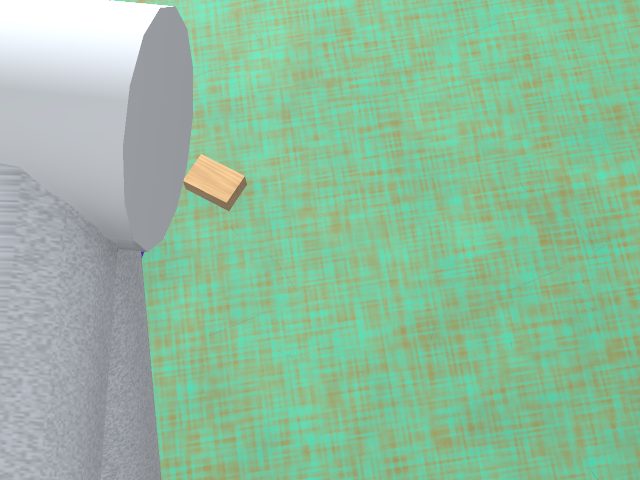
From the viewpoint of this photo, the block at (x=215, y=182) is 0.780 meters away.
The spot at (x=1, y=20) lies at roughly 0.327 meters from the camera.
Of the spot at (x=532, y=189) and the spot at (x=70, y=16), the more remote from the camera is the spot at (x=532, y=189).
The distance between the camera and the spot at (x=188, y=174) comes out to 0.784 meters.
